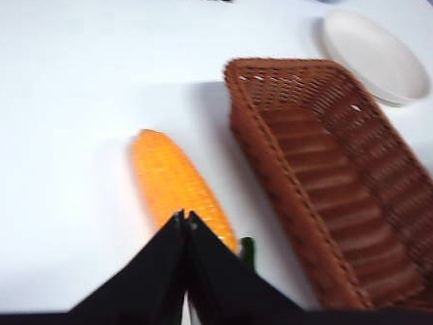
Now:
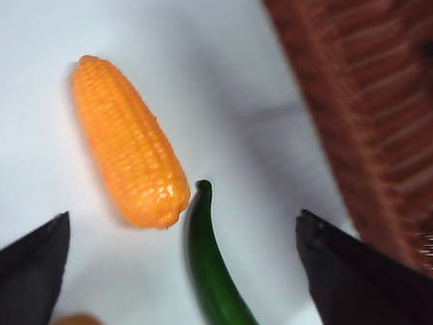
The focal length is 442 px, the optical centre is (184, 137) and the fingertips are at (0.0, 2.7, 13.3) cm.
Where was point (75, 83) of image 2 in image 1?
[135, 151]
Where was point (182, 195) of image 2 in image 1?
[231, 245]
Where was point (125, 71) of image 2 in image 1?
[173, 143]
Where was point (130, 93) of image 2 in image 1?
[182, 158]
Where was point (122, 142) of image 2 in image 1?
[177, 198]
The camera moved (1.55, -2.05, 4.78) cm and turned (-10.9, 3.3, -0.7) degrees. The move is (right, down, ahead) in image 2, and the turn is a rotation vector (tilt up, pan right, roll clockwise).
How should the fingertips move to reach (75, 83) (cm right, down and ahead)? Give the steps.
Same point in image 1: (135, 151)
Lens distortion: small
With the camera's turn undone = (135, 151) rotated by (10.9, -3.3, 0.7) degrees = (109, 65)
Parallax in x = 109 - 75 = 34 px
Pixels from centre = 109 - 184 = -75 px
Depth = (focal length * move right - pixels from centre * move ahead) / parallax = (442 * 1.55 - (-75) * 4.78) / 34 = (685.1 - (-358.5)) / 34 = 1043.6 / 34 = 30.7 cm
Right of the camera = (x - centre x) * depth / focal length = (75 - 184) * 30.7 / 442 = -7.6 cm
Down from the camera = (y - centre y) * depth / focal length = (83 - 137) * 30.7 / 442 = -3.8 cm
From the fingertips = (right, down, depth) - fingertips = (-7.6, -3.8, 30.7) - (0.0, 2.7, 13.3) = (-7.6, -6.5, 17.4) cm
Between the fingers? no
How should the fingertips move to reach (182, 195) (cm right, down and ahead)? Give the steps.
Same point in image 1: (231, 245)
Lens distortion: small
With the camera's turn undone = (231, 245) rotated by (10.9, -3.3, 0.7) degrees = (204, 159)
Parallax in y = 159 - 195 = -36 px
Pixels from centre = 159 - 137 = 22 px
Depth = (focal length * move down - pixels from centre * move ahead) / parallax = (442 * (-2.05) - 22 * 4.78) / (-36) = (-906.1 - 105.16) / (-36) = -1011.26 / (-36) = 28.1 cm
Right of the camera = (x - centre x) * depth / focal length = (182 - 184) * 28.1 / 442 = -0.1 cm
Down from the camera = (y - centre y) * depth / focal length = (195 - 137) * 28.1 / 442 = 3.7 cm
From the fingertips = (right, down, depth) - fingertips = (-0.1, 3.7, 28.1) - (0.0, 2.7, 13.3) = (-0.1, 1.0, 14.8) cm
Between the fingers? no
